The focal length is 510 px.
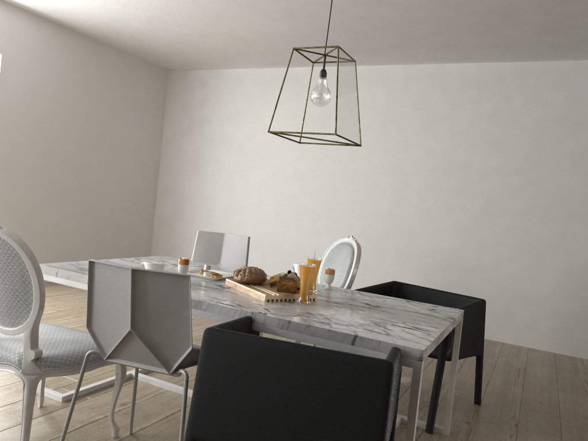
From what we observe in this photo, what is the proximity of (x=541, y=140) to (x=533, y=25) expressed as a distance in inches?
42.0

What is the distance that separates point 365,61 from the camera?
475cm

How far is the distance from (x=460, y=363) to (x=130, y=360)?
260 centimetres

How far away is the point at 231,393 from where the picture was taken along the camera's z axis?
1462 mm

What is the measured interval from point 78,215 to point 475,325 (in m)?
3.96

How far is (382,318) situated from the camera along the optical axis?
6.44ft

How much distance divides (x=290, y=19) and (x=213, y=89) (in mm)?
2003

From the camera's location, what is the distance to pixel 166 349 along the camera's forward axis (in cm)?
160

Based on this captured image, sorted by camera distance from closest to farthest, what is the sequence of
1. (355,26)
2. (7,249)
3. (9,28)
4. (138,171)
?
1. (7,249)
2. (355,26)
3. (9,28)
4. (138,171)

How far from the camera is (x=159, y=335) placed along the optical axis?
5.23ft

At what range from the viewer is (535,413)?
2.73 metres

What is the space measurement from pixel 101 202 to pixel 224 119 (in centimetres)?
158

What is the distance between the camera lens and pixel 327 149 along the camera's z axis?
5060 mm

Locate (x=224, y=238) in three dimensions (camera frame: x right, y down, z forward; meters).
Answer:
(-0.46, 0.12, 3.38)

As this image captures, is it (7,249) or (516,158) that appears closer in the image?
(7,249)

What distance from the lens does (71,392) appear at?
7.59 feet

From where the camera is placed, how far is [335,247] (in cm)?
309

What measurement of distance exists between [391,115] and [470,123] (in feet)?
2.37

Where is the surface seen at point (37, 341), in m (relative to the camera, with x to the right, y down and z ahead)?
(-0.88, 0.41, 1.74)

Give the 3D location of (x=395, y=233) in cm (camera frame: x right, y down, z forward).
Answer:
(94, 13, 475)

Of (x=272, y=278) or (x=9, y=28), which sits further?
(x=9, y=28)

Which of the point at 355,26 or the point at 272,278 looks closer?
the point at 272,278

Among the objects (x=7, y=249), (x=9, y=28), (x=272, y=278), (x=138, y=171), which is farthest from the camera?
(x=138, y=171)
